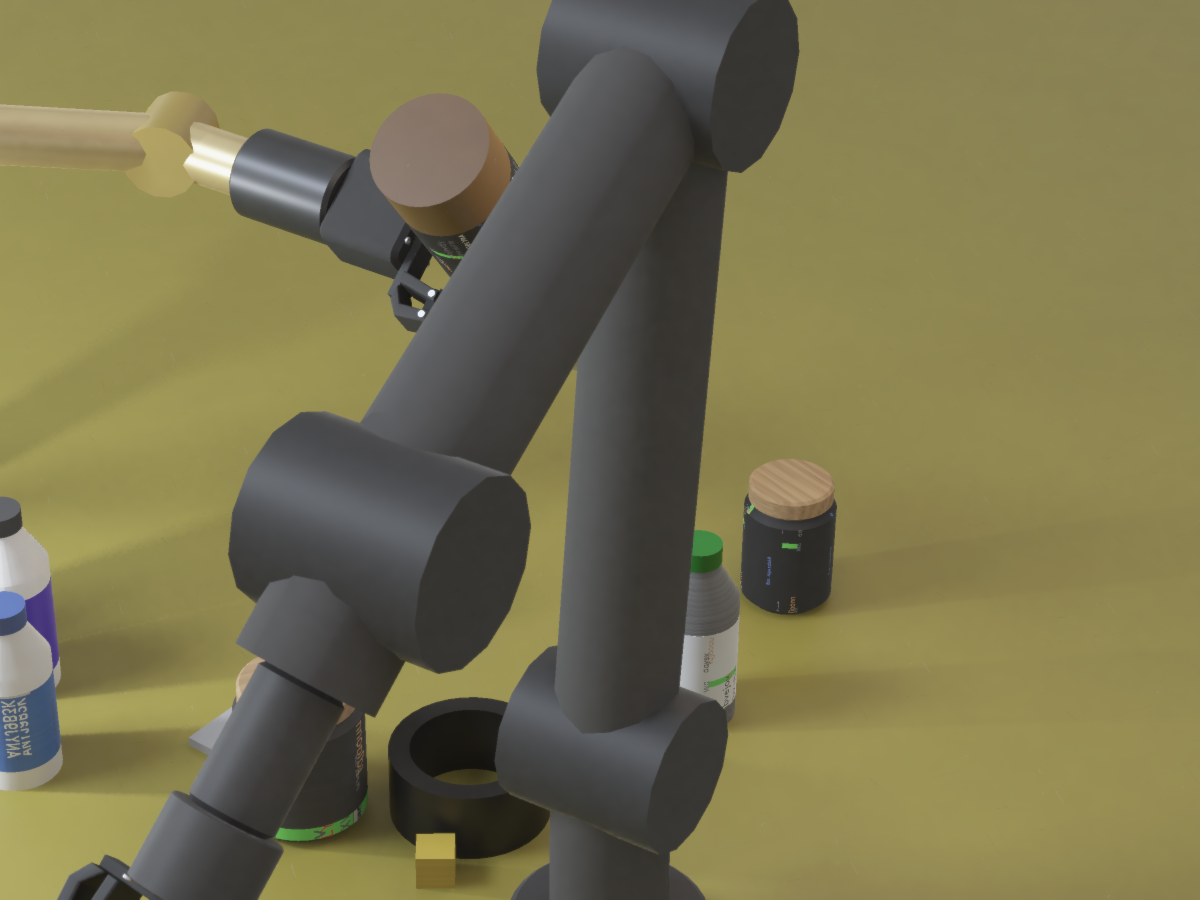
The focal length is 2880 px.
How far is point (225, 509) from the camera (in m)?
2.114
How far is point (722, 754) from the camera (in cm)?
164.3
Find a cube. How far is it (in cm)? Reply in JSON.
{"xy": [435, 861], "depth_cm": 175.1}
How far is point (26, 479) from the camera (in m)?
2.145
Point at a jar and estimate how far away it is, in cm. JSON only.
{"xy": [788, 537], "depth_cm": 197.0}
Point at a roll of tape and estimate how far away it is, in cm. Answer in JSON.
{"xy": [451, 805], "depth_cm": 176.5}
